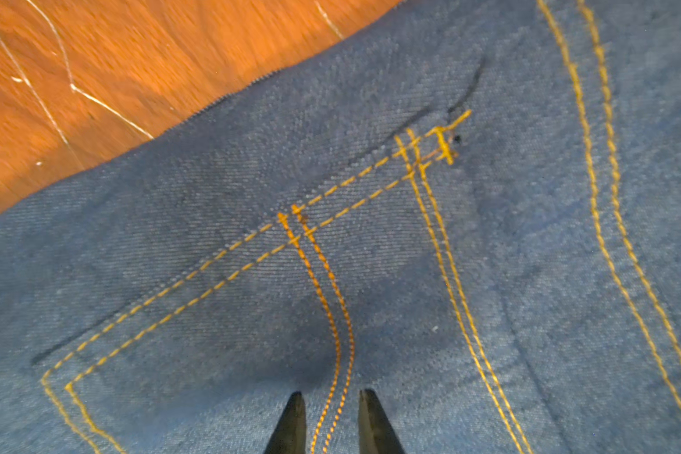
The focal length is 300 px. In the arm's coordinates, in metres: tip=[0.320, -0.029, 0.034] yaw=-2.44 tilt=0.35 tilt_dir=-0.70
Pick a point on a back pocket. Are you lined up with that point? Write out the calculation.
Back pocket: pixel (248, 311)
Spot straight below the gripper: (333, 381)
Gap right in the picture ≈ -0.030 m
Gap up in the picture ≈ 0.025 m
Picture right, in the arm's axes = (cos(yaw), sin(yaw)) = (cos(-2.44), sin(-2.44)) = (-0.764, -0.645)
Picture up, in the arm's axes = (-sin(yaw), cos(yaw)) = (0.645, -0.764)
Move = gap right × picture right + gap up × picture up = -0.030 × (-0.764, -0.645) + 0.025 × (0.645, -0.764) = (0.039, 0.000) m
Target = tip + move = (0.320, -0.029) + (0.039, 0.000) = (0.359, -0.029) m
Length of the move = √(0.039² + 0.000²) = 0.039 m
Lined up (within 0.02 m)? 0.039 ≥ 0.02, so no
